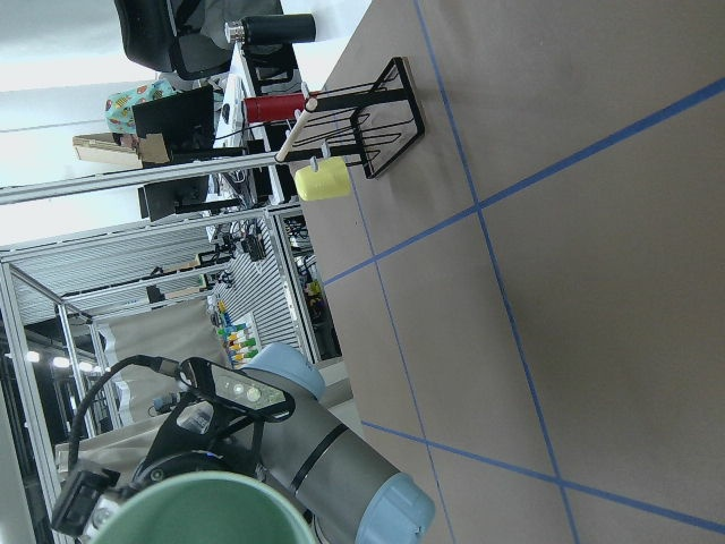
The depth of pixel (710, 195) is 0.45 m.
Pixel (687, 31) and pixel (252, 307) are 2.55 m apart.
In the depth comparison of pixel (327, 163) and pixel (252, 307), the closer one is pixel (327, 163).
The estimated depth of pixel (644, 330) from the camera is 0.54 m.
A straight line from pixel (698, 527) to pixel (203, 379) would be 0.52 m long.
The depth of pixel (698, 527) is 0.53 m.
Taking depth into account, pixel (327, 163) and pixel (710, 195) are 0.62 m apart.
